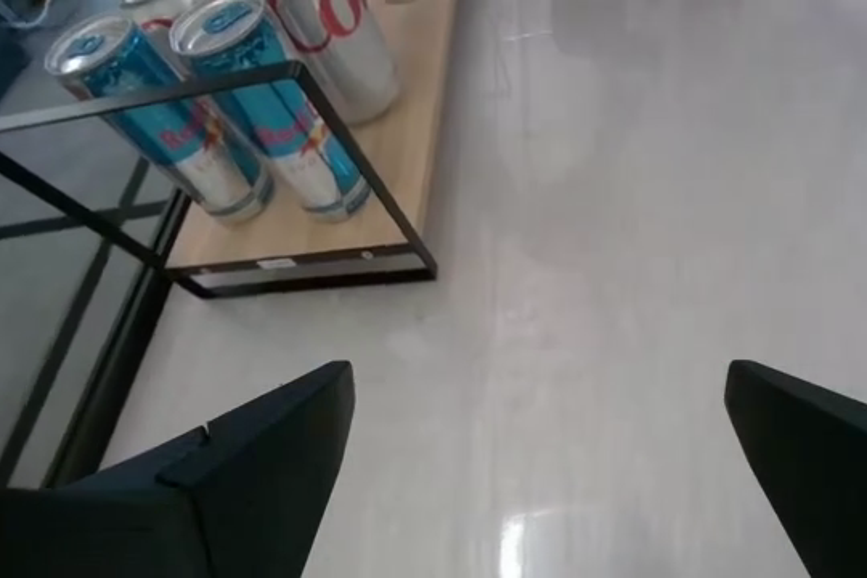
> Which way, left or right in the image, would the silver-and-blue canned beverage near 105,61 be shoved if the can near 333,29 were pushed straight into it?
Left
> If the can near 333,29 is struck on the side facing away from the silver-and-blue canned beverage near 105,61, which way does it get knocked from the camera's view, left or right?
Left
